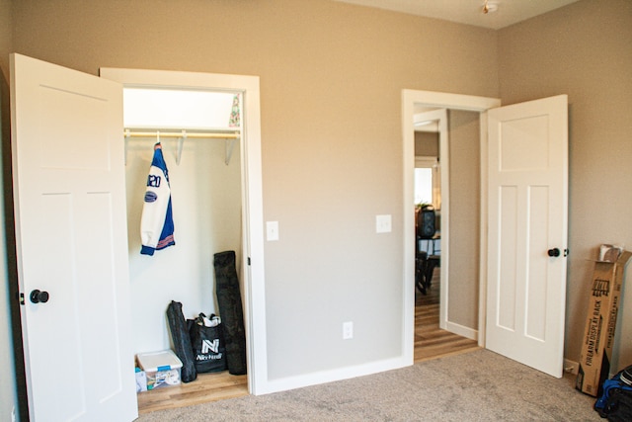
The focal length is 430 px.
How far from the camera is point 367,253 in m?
3.09

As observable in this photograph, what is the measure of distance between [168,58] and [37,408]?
6.45 ft

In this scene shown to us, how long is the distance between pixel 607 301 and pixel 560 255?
402mm

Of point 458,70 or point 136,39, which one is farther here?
point 458,70

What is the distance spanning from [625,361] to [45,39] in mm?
4012

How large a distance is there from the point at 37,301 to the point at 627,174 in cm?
350

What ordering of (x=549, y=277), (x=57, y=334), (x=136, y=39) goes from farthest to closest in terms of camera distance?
(x=549, y=277)
(x=136, y=39)
(x=57, y=334)

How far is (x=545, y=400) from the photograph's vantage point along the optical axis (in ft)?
8.84

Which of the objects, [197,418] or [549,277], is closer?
[197,418]

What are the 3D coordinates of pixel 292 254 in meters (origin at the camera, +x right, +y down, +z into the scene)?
(-0.16, 0.29, 2.87)

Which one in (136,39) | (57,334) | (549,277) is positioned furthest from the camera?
(549,277)

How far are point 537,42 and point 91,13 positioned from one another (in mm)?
3084

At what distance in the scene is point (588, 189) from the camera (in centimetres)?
300

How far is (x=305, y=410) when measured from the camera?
8.59ft

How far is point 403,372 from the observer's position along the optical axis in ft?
10.3

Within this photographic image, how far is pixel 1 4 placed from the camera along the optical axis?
2.12 m

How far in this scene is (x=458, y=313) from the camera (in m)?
3.98

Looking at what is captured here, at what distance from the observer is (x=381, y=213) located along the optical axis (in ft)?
10.2

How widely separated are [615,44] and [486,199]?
135 cm

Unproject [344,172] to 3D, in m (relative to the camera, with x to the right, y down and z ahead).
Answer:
(0.20, -0.27, 2.99)

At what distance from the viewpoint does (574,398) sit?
2.71 metres

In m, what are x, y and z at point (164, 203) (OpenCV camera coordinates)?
(-1.10, -0.06, 3.11)

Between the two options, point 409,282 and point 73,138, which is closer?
point 73,138
